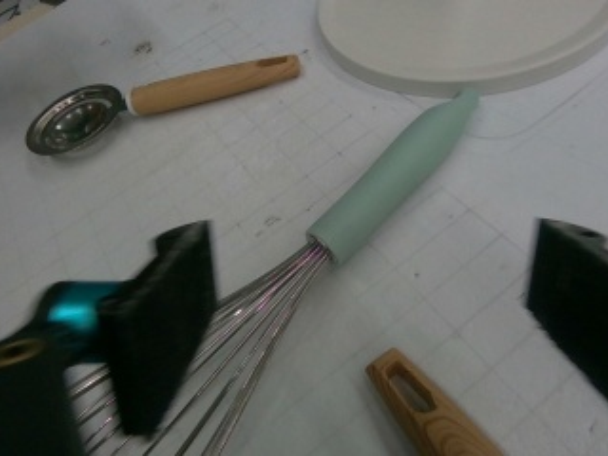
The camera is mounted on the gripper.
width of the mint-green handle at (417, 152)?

~2.3 centimetres.

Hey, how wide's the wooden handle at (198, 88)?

~2.0 centimetres.

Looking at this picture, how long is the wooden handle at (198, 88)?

~11.9 centimetres.

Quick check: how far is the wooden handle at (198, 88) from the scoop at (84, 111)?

~9.8 centimetres.

